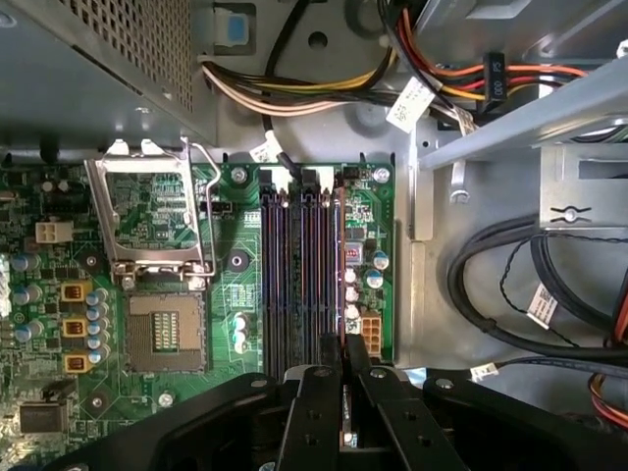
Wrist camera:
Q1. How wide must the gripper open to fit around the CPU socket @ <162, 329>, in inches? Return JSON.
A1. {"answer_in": 1.6}

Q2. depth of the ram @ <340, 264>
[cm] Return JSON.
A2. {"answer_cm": 19.3}

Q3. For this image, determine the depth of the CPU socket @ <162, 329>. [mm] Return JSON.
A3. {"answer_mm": 200}

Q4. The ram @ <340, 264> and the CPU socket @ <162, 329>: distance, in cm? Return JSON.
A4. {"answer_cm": 9.8}

